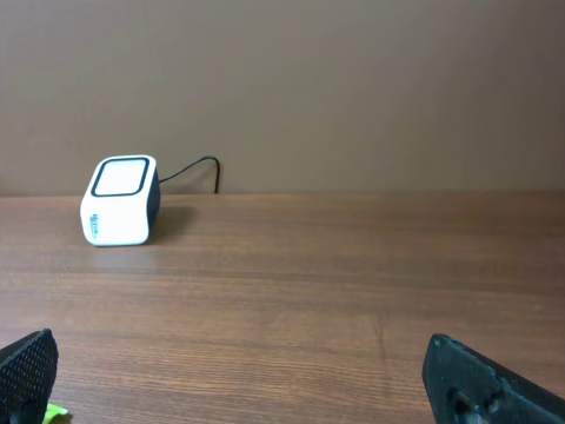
How far is the white barcode scanner from my fingertips?
Options: 201 centimeters | 434 centimeters | 93 centimeters | 43 centimeters
Answer:
43 centimeters
